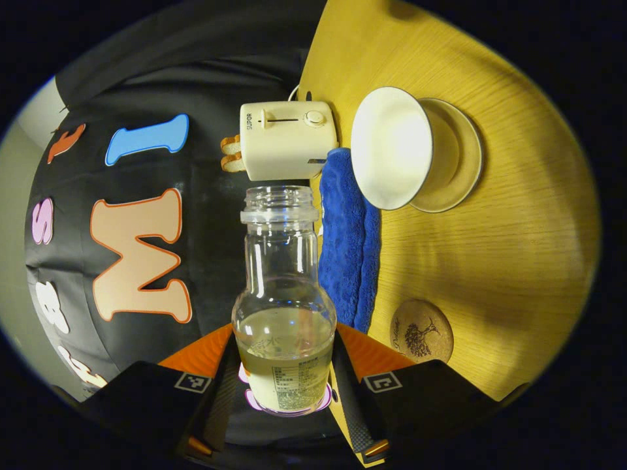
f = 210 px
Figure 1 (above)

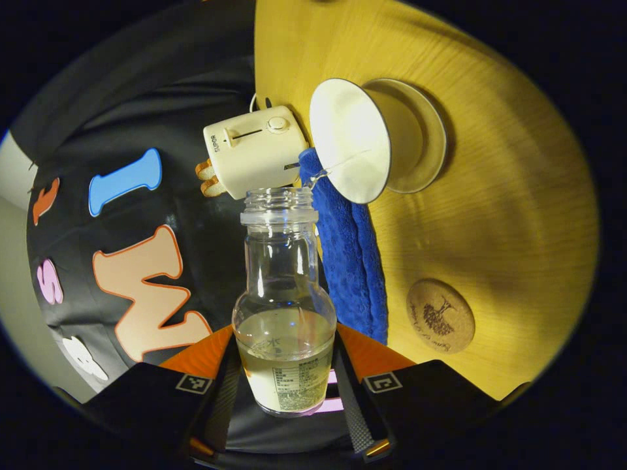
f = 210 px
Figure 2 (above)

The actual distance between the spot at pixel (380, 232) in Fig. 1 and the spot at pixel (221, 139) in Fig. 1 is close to 47.2 centimetres.
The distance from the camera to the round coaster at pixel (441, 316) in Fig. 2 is 16.0 centimetres.
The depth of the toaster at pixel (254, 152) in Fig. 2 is 27.6 centimetres.
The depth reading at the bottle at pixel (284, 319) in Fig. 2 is 9.0 centimetres.
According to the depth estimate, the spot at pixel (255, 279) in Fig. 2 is 9.5 centimetres from the camera.
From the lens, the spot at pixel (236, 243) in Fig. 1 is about 46.2 centimetres away.
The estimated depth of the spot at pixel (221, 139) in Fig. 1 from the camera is 45.3 centimetres.
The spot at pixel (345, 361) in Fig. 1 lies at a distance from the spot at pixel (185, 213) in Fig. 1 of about 47.9 centimetres.
